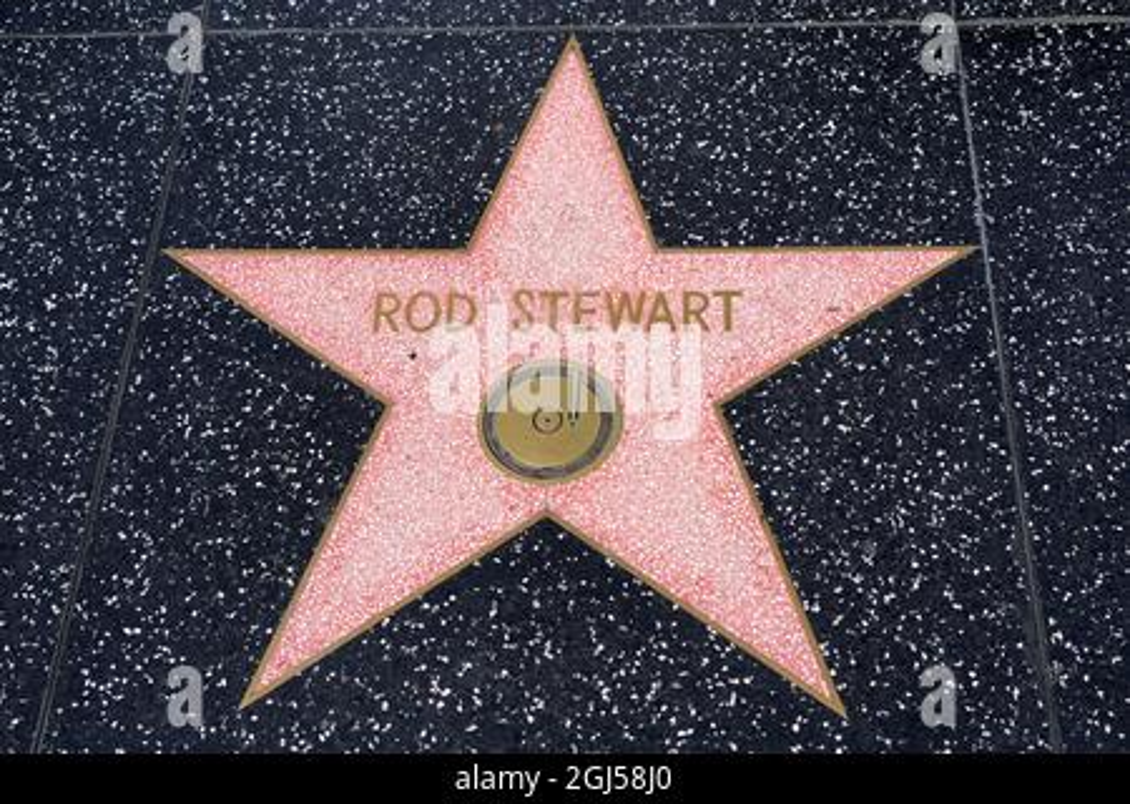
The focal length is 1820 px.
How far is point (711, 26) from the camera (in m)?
2.076
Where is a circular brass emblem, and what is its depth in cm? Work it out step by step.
Pixel: (551, 420)
Endpoints: (480, 428), (621, 413)
Apparent span = √((621 − 480)² + (428 − 413)²) = 142 px
Actual span ≈ 14.7 cm
Distance = focal length × actual span ÷ apparent span = 1820 × 14.7 ÷ 142 = 188.4 cm
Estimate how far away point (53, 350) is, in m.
1.965
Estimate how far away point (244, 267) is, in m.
1.975
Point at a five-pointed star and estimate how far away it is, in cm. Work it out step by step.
Pixel: (608, 503)
Endpoints: (382, 420), (955, 255)
Apparent span = √((955 − 382)² + (420 − 255)²) = 596 px
Actual span ≈ 61.9 cm
Distance = focal length × actual span ÷ apparent span = 1820 × 61.9 ÷ 596 = 189.0 cm
